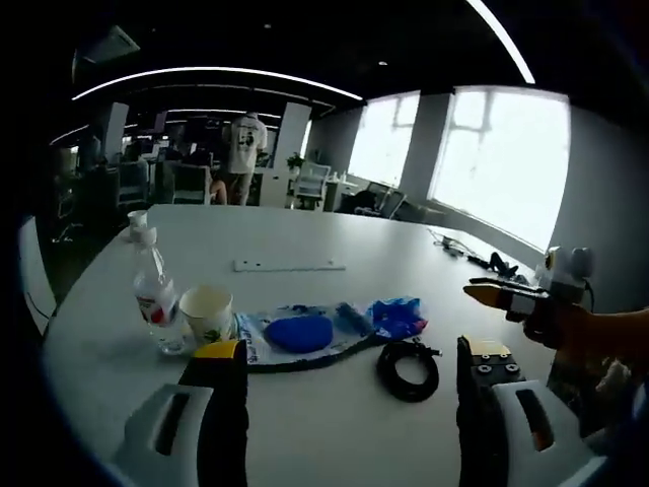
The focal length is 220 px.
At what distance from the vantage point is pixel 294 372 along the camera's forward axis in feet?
0.824

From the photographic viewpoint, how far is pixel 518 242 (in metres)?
1.612

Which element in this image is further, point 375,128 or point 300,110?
point 300,110

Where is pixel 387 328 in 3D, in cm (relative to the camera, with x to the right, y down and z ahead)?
(7.7, 14.1, 36.5)

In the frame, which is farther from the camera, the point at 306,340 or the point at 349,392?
the point at 306,340

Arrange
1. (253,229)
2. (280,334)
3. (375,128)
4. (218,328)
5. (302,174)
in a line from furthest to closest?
1. (375,128)
2. (302,174)
3. (253,229)
4. (280,334)
5. (218,328)

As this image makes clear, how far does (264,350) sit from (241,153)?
2.465 metres

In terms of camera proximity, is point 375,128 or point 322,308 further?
point 375,128

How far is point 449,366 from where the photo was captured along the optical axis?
12.03 inches

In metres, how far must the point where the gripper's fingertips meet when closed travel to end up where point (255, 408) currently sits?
0.180

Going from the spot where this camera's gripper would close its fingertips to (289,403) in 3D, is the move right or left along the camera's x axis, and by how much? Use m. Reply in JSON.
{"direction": "left", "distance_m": 0.065}

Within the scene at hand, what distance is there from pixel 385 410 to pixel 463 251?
1.035 metres

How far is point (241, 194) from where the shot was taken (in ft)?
7.905

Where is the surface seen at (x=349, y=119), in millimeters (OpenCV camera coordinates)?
(94, -3009, 4284)

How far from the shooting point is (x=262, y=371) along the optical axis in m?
0.237

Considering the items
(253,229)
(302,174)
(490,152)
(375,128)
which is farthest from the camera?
(375,128)

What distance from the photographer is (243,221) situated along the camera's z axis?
73.6cm

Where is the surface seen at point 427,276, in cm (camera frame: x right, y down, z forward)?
(26.5, 8.5, 65.4)

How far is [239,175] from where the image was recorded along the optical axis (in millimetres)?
2264

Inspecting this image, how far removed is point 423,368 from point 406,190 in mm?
3036

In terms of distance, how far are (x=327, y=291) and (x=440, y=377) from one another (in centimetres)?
28.9

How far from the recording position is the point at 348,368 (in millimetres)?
279

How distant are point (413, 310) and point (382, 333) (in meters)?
0.097

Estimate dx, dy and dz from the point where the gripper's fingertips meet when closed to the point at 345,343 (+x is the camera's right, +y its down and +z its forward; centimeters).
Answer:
(0.3, 9.3, 18.5)

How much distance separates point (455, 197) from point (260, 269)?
253.8 centimetres

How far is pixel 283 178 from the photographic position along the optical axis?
2925 millimetres

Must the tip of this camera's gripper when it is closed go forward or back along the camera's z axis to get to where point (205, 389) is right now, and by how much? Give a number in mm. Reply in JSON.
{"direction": "back", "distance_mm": 66}
